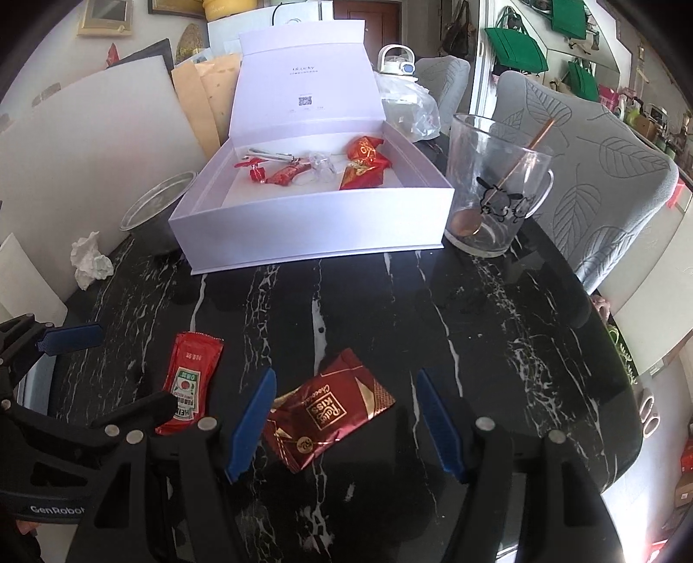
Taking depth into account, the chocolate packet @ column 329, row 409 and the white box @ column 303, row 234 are five inches apart.
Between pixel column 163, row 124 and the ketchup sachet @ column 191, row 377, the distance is fifteen inches.
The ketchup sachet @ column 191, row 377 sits six inches from the camera.
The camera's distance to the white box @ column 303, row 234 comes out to eight inches.
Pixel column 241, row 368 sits six inches from the camera.
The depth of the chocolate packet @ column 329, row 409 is five inches.
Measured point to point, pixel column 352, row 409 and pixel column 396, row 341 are two inches apart.
